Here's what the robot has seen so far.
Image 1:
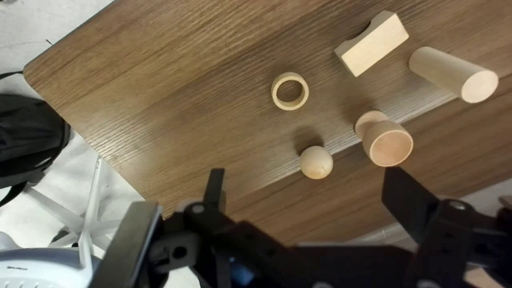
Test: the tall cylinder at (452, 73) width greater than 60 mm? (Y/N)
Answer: N.
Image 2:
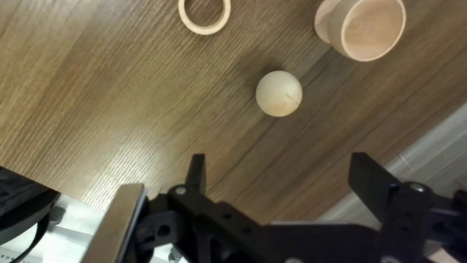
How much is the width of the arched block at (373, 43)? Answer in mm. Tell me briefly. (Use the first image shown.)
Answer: Somewhere near 33 mm.
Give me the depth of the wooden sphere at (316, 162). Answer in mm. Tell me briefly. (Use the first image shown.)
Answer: The wooden sphere at (316, 162) sits about 352 mm away.
